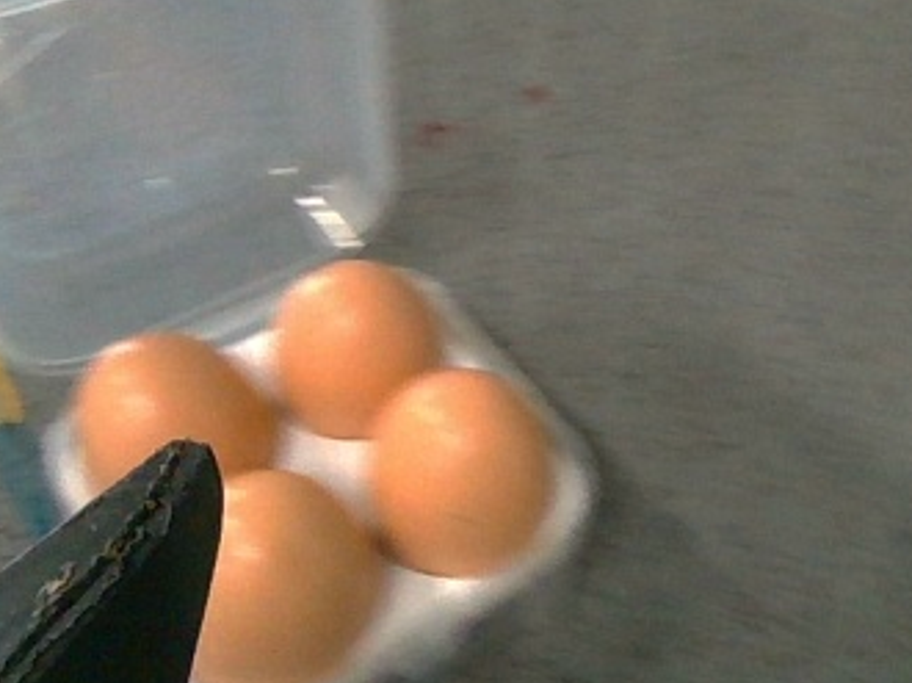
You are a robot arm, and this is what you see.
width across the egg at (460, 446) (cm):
3.9
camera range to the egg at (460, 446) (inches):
8.9
